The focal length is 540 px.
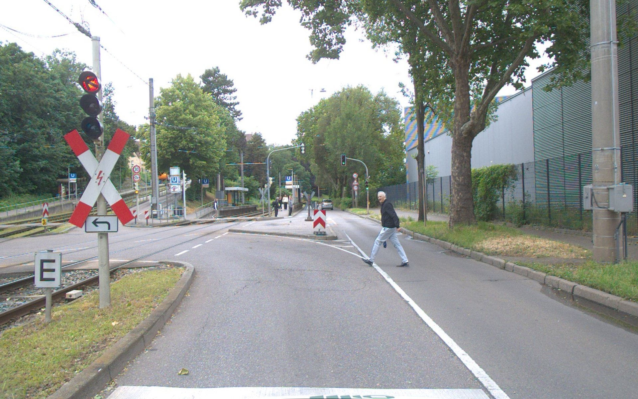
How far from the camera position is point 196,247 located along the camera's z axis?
17.7 meters

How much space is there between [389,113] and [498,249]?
6061 centimetres

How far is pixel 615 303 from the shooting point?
318 inches

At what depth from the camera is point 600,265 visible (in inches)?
403

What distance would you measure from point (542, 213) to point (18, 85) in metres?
63.0

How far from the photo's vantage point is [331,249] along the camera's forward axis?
17028 millimetres

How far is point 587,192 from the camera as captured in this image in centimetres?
1124

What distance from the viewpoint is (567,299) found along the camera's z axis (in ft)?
28.6

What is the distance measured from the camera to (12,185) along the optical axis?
58.9 m

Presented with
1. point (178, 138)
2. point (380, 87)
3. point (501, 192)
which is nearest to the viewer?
point (501, 192)

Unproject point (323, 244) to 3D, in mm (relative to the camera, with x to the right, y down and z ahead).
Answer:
(-23, 1600, 18519)

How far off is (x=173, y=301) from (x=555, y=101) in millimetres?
24129

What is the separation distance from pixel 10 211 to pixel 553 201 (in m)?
51.9

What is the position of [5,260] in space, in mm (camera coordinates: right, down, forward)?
(-9466, 1819, 15935)

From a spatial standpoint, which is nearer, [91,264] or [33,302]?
[33,302]

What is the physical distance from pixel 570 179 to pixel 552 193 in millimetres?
1671

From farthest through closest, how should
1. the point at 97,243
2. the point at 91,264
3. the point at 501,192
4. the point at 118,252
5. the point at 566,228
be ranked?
the point at 501,192, the point at 97,243, the point at 566,228, the point at 118,252, the point at 91,264

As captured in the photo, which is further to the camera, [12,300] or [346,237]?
[346,237]

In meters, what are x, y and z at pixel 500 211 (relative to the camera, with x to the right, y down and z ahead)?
(8.78, 0.72, 26.68)

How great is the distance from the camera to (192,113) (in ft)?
193

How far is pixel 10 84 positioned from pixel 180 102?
23.0 m

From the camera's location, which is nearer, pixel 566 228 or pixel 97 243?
pixel 566 228

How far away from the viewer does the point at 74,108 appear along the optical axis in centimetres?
7569
